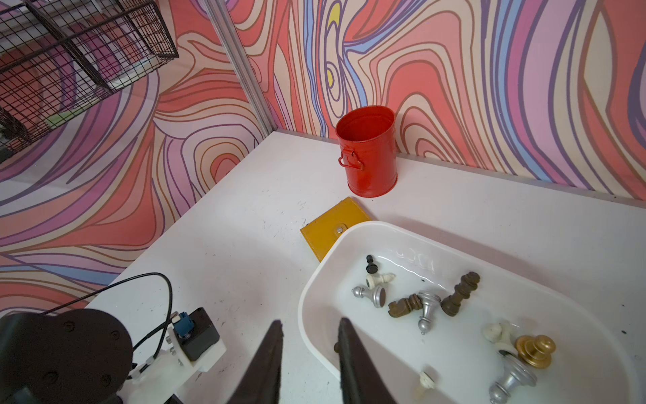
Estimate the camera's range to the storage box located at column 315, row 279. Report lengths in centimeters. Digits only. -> 27.8
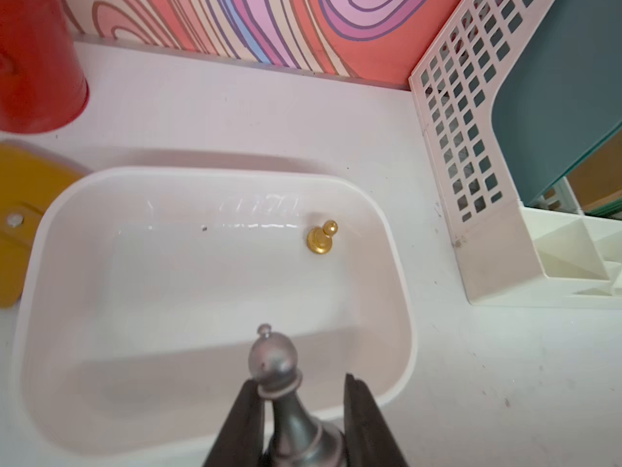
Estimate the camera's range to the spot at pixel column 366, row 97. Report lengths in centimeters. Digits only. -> 43.5
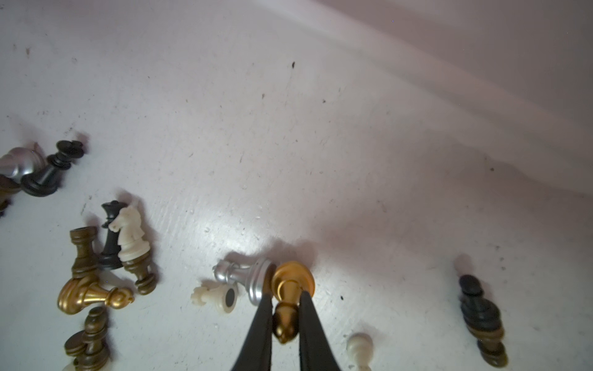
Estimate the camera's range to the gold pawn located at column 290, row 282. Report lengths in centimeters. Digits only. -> 10.7
